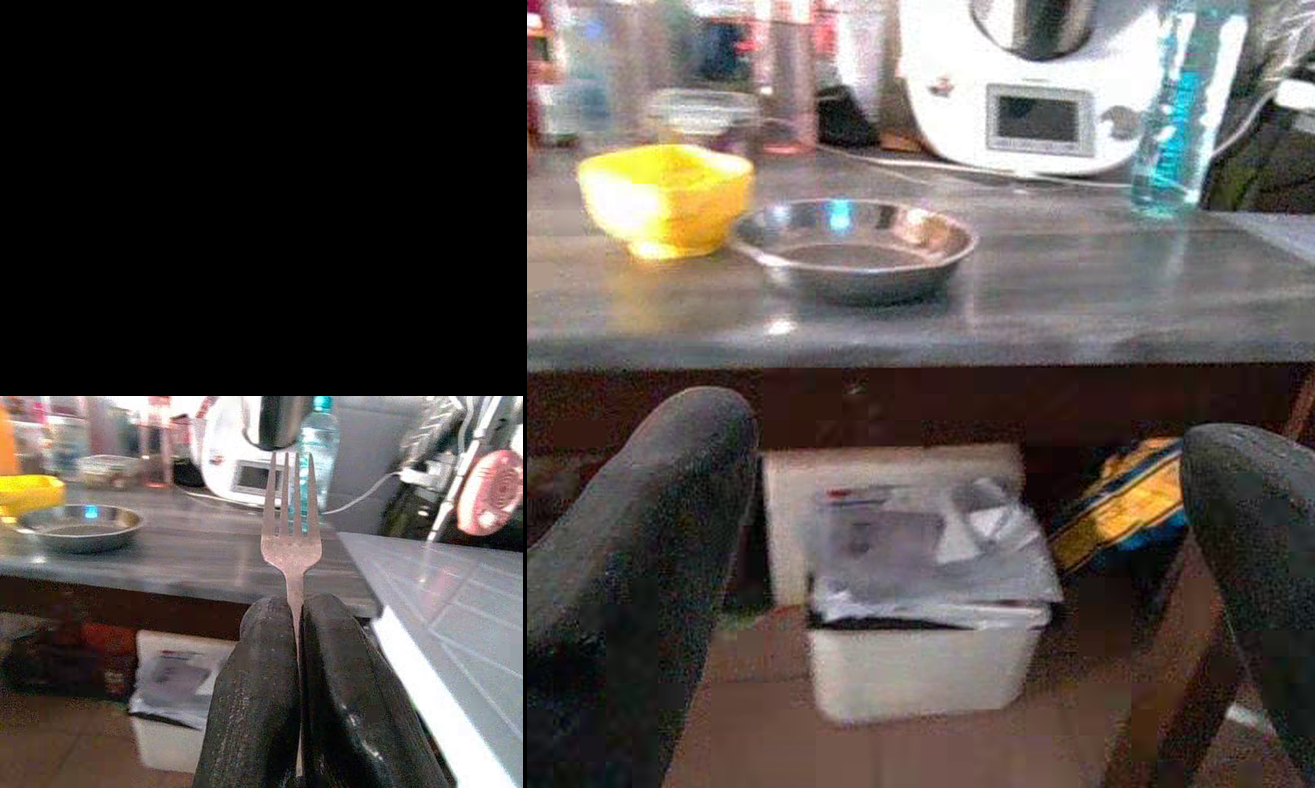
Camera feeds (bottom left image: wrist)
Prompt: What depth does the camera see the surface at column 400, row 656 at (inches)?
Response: 13.1

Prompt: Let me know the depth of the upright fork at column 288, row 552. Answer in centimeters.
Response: 12.1

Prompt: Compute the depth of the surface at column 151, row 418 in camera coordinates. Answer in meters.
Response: 0.792

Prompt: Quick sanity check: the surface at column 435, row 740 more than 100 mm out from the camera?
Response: Yes

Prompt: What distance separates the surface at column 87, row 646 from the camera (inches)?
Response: 39.5

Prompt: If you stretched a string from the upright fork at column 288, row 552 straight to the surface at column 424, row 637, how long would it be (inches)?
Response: 10.4

